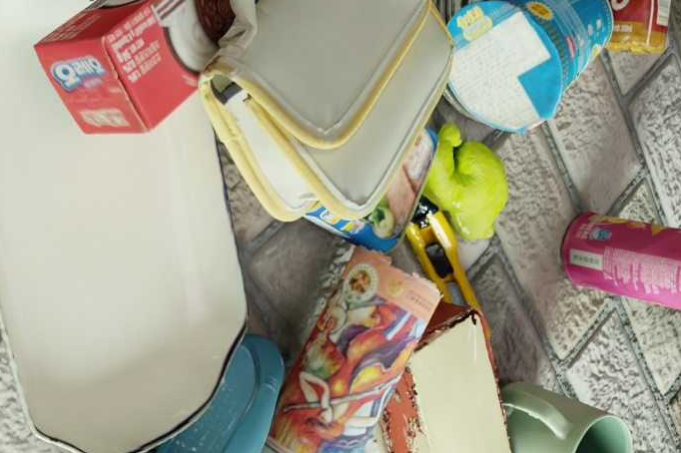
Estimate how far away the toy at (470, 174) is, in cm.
70.8
